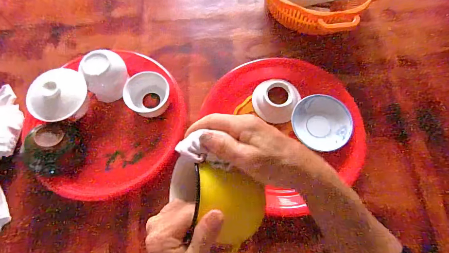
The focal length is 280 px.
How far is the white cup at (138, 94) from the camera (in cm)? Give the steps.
Edges: (122, 93), (169, 93)
Real size ≈ 7.9 cm
Apparent size = 169 - 122 = 47 px
Depth = focal length * real size / apparent size = 280 * 7.9 / 47 = 47.1 cm
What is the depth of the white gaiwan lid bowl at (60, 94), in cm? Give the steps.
Edges: (26, 94), (87, 94)
Real size ≈ 9.2 cm
Apparent size = 87 - 26 = 61 px
Depth = focal length * real size / apparent size = 280 * 9.2 / 61 = 42.2 cm
